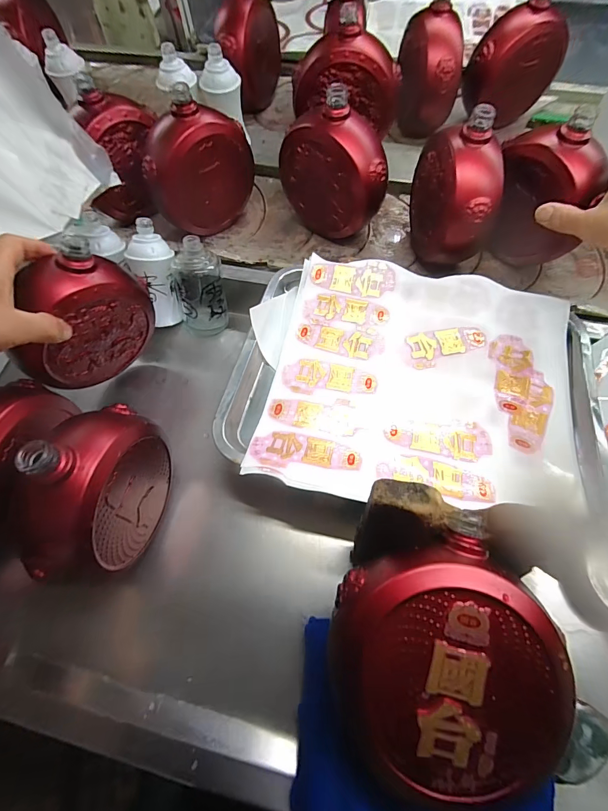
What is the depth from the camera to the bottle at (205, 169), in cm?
46.8
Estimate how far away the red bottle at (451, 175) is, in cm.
42.5
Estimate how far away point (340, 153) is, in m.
0.428
